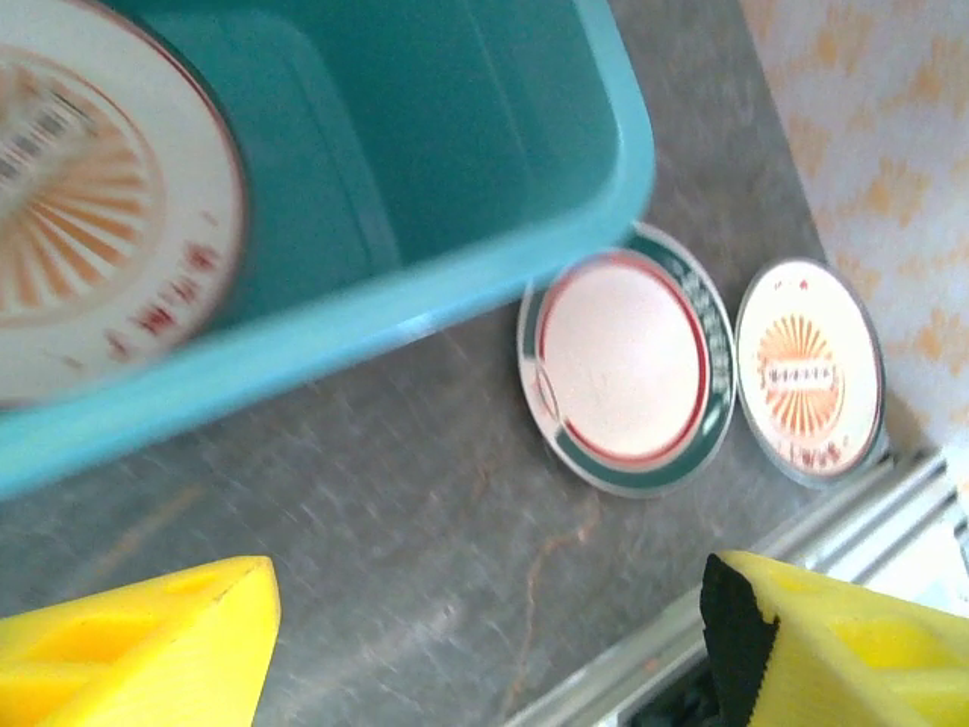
Question: If the goal is to get the top plate at pixel [123, 190] farther from the photo's vertical midline, should I tap its right or left side?
Answer: Right

Question: Would the part of the top plate at pixel [123, 190] be in the half of this photo touching the neighbouring image if the neighbour went on the right?
Answer: No

